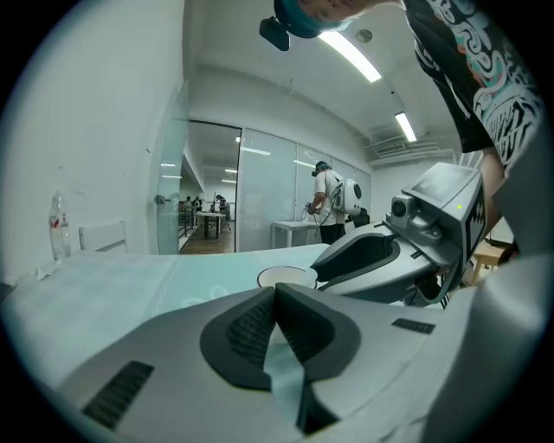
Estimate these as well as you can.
**Estimate the extra distance from the camera to the spot at (338, 133) compared with the spot at (212, 258).
A. 4.4 feet B. 8.0 feet**
B.

**i need the depth for the spot at (296, 143)
A. 7.6 feet B. 2.4 feet C. 4.3 feet D. 1.4 feet**
A.

**I'd like to know the distance between the spot at (212, 258) and the spot at (194, 145).
A. 20.2 feet B. 4.3 feet C. 2.0 feet D. 9.3 feet**
D.

**The spot at (296, 143) and the spot at (311, 160): distance?
A. 1.5 feet B. 2.2 feet**
A.

**What depth would a depth sensor at the camera report for the spot at (369, 274)?
A. 0.2 feet B. 0.3 feet C. 0.5 feet**
B.

**How far is the spot at (338, 133) from the spot at (347, 266)?
A. 12.7 feet B. 18.3 feet**
A.

